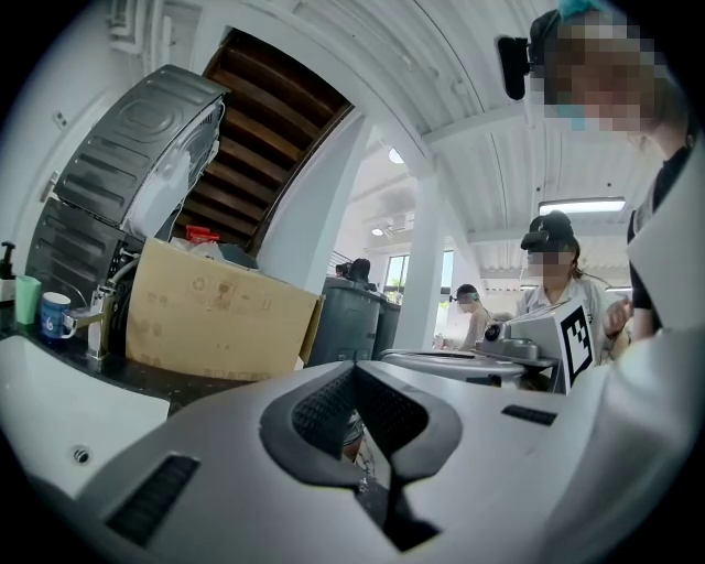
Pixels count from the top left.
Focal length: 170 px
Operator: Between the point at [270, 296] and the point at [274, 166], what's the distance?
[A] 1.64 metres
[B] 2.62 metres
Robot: [A]
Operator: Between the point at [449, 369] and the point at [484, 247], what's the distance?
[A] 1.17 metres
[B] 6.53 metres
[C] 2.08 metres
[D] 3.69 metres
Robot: [D]
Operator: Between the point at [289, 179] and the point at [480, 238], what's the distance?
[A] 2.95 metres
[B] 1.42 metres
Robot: [A]
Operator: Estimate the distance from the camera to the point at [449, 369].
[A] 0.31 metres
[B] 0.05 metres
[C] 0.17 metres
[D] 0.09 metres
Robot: [D]
